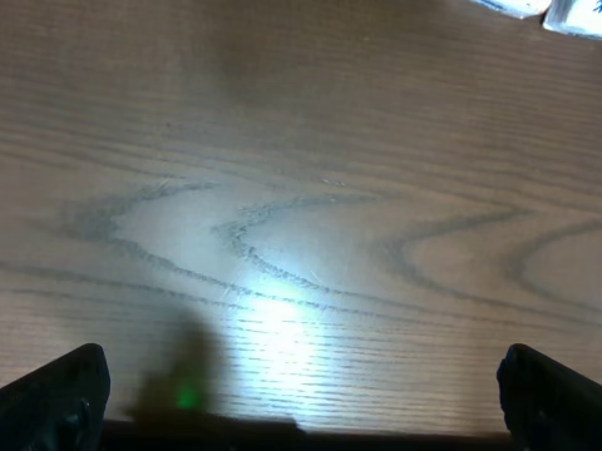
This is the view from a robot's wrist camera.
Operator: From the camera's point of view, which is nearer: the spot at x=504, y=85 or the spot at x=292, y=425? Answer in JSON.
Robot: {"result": "spot at x=504, y=85"}
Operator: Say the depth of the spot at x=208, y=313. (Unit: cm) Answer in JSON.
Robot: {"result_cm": 29.4}
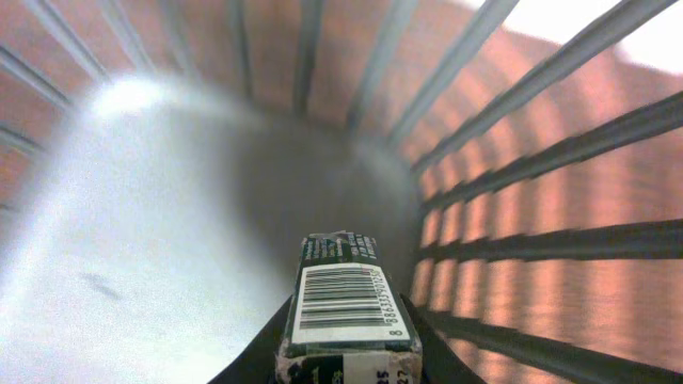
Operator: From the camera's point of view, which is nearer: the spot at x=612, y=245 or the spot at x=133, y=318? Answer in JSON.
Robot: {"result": "spot at x=612, y=245"}
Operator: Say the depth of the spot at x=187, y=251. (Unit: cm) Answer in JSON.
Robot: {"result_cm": 20.5}
